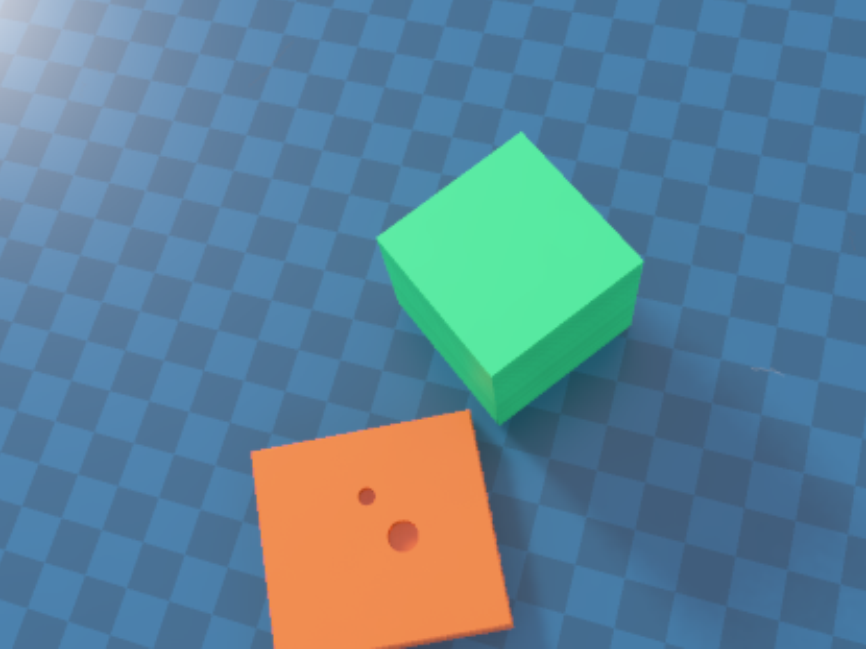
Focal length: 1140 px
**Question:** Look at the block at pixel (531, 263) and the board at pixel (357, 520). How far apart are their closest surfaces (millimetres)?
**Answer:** 5

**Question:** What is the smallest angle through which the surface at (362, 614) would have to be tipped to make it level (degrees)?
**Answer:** 0

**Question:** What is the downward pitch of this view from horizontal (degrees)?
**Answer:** 70

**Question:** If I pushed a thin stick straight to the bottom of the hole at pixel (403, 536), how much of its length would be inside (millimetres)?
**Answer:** 4

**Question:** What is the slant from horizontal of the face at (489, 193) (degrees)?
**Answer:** 0

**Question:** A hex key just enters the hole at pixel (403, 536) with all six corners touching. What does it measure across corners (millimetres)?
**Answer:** 9

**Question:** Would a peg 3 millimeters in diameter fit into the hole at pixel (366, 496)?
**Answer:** Yes.

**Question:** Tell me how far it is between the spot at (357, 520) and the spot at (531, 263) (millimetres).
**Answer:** 89

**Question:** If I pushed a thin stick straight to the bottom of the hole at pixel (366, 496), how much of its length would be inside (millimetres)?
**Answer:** 3

